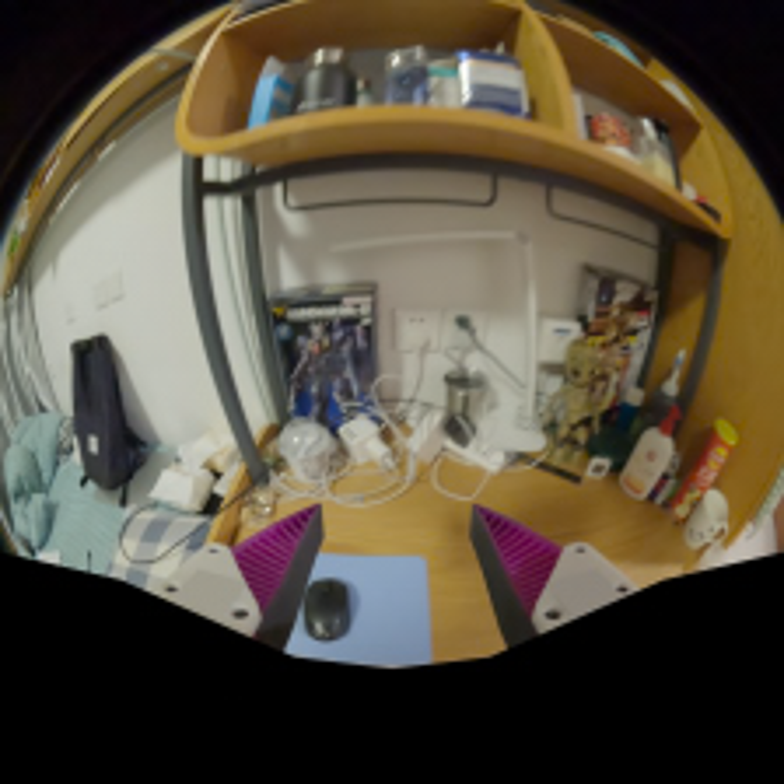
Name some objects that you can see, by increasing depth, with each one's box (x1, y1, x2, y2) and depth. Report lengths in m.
black computer mouse: [304, 578, 350, 640], 0.312 m
blue mouse pad: [284, 553, 430, 665], 0.318 m
model kit box: [578, 266, 658, 402], 0.471 m
gold robot figurine: [542, 340, 616, 458], 0.530 m
white power adapter: [410, 410, 448, 466], 0.530 m
model kit box: [270, 284, 378, 430], 0.534 m
white power adapter: [340, 416, 396, 472], 0.559 m

